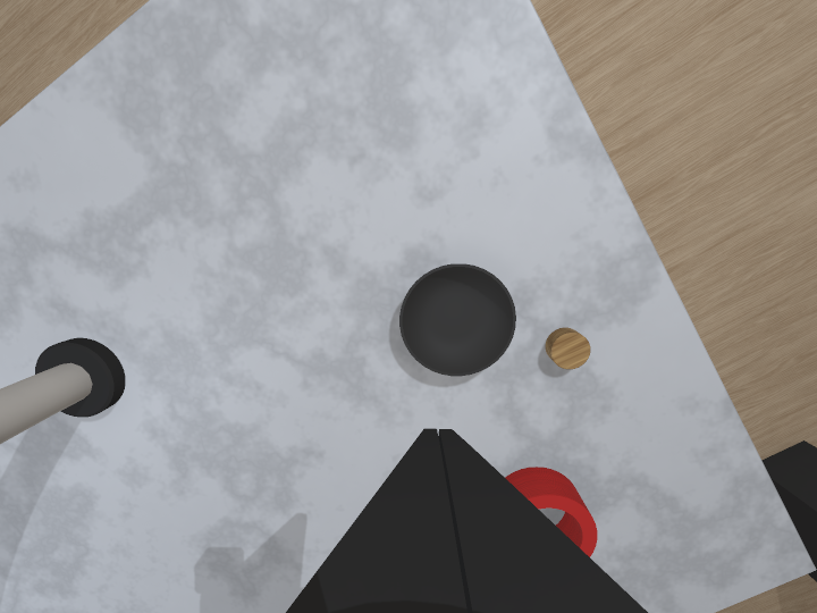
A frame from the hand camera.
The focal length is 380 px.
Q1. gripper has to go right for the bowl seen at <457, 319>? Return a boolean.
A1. true

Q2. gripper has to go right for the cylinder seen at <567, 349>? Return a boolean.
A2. true

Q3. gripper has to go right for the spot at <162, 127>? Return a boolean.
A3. false

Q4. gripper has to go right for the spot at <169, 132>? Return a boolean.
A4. false

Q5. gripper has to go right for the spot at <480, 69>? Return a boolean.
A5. true

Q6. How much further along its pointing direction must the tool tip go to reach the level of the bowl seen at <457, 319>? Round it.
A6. Around 11 in forward.

